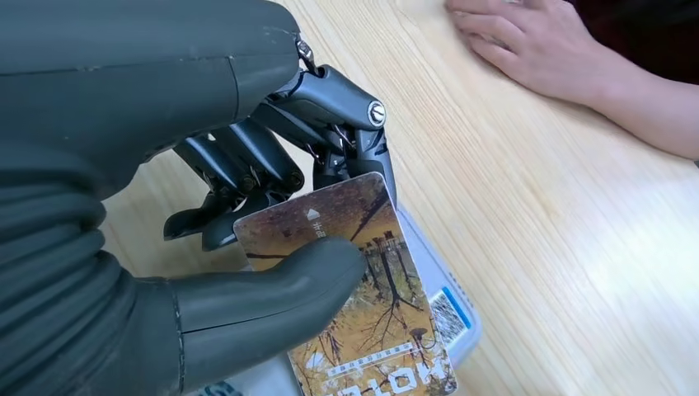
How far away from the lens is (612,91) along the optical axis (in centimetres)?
28.9

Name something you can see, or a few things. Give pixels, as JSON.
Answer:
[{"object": "ID card", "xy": [362, 289]}]

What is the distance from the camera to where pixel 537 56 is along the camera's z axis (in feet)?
0.951

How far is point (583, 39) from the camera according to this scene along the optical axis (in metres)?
0.285
